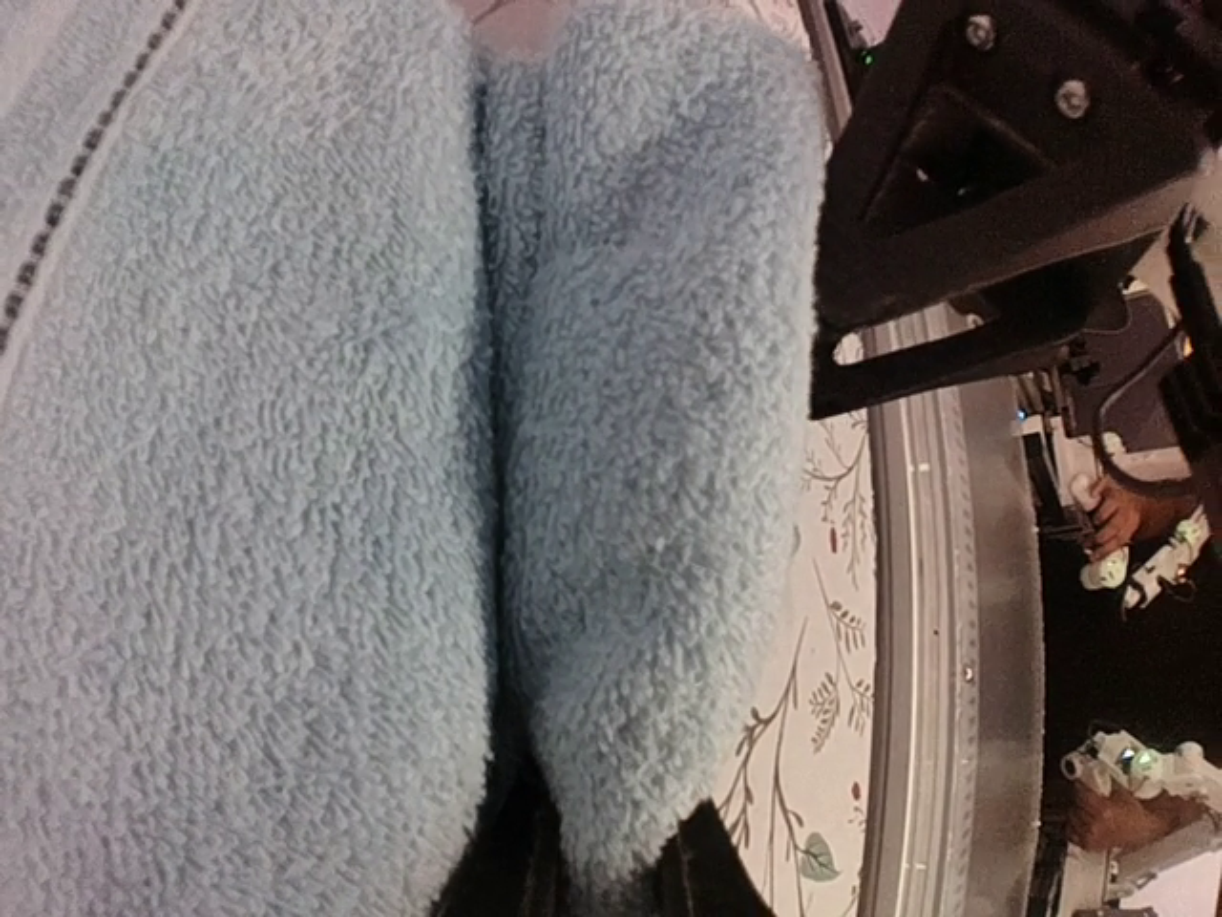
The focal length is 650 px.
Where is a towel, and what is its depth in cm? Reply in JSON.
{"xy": [655, 153], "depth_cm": 7.9}
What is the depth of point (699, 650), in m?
0.071
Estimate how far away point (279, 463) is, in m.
0.067
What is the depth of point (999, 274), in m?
0.089
